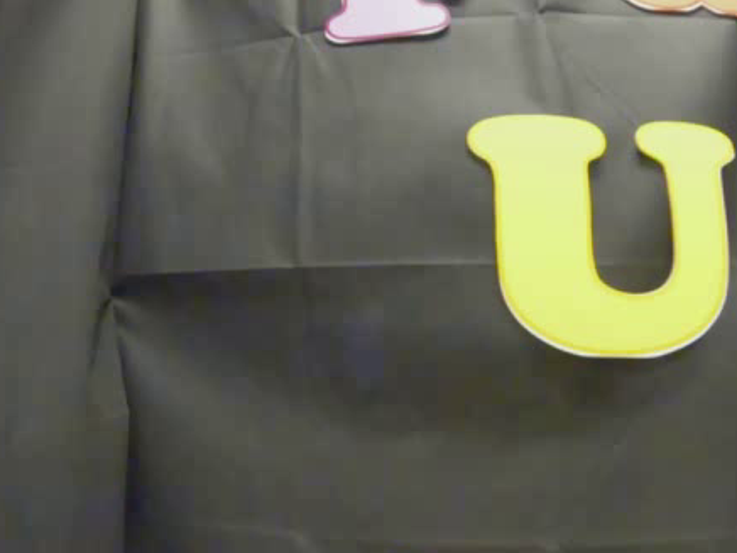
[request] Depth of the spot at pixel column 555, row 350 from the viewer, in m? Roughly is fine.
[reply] Around 0.63 meters.
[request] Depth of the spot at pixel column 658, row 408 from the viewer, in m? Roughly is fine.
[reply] Around 0.59 meters.
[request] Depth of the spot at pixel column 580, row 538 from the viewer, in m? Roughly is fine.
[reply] Around 0.60 meters.
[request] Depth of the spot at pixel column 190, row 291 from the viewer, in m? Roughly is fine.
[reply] Around 0.76 meters.
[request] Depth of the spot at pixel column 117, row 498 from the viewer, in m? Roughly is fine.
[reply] Around 0.72 meters.
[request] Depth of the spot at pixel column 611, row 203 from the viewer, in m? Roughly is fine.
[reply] Around 0.64 meters.
